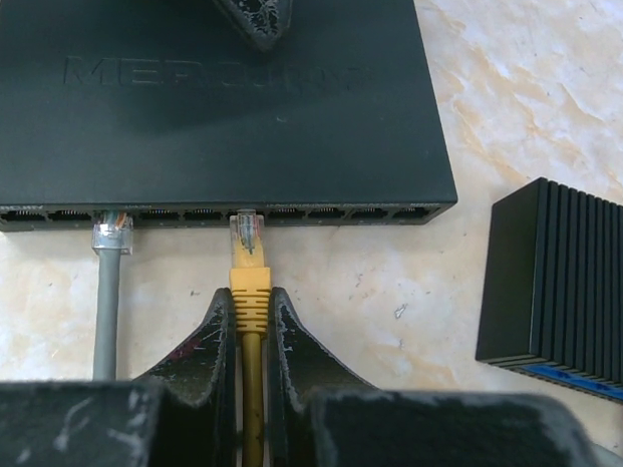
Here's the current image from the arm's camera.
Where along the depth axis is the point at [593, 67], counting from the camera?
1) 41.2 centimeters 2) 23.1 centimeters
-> 2)
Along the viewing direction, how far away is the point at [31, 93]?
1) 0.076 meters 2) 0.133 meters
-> 2)
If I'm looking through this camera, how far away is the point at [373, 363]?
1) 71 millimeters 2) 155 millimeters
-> 2)
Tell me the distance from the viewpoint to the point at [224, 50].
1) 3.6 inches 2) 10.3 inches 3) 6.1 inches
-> 3)
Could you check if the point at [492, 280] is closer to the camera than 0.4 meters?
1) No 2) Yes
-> 2)
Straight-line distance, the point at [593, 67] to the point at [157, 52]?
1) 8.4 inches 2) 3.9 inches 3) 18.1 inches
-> 1)
